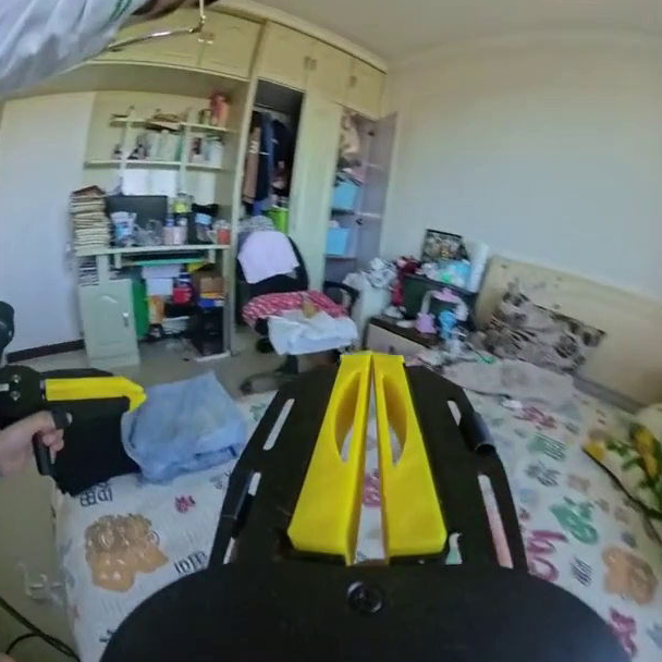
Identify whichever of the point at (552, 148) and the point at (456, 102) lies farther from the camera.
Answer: the point at (456, 102)
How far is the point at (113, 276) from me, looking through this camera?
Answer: approximately 171cm
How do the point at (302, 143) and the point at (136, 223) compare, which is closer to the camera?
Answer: the point at (136, 223)
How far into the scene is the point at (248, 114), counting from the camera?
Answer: approximately 186cm
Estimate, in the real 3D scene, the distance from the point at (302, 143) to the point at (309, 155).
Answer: approximately 11cm
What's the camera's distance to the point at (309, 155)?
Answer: approximately 219cm
